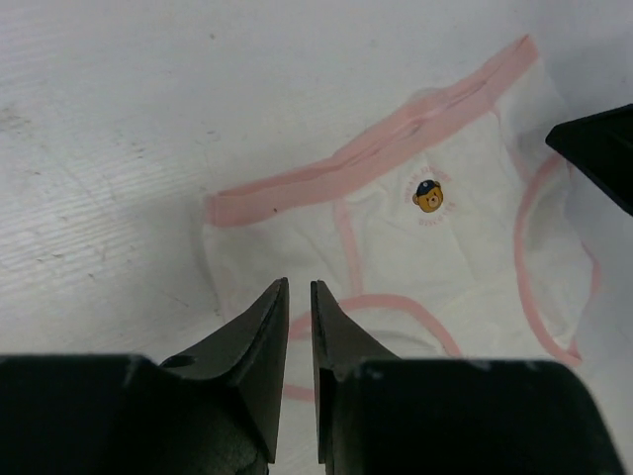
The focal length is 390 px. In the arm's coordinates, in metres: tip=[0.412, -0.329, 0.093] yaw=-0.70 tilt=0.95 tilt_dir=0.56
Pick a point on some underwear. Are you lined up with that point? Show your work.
Underwear: pixel (431, 225)
Spot straight below the gripper: (254, 271)
Offset right in the picture ≈ 0.122 m
Offset up in the picture ≈ 0.029 m
Picture right, in the arm's axes = (cos(yaw), sin(yaw)) = (cos(-0.70), sin(-0.70)) = (0.765, -0.644)
Picture up, in the arm's axes = (-sin(yaw), cos(yaw)) = (0.644, 0.765)
Move = offset right × picture right + offset up × picture up = 0.122 × (0.765, -0.644) + 0.029 × (0.644, 0.765) = (0.112, -0.056) m
Goal = tip + move = (0.412, -0.329) + (0.112, -0.056) = (0.524, -0.385) m
Length of the move = √(0.112² + (-0.056)²) = 0.125 m
Lined up (within 0.02 m)? 0.125 ≥ 0.02, so no
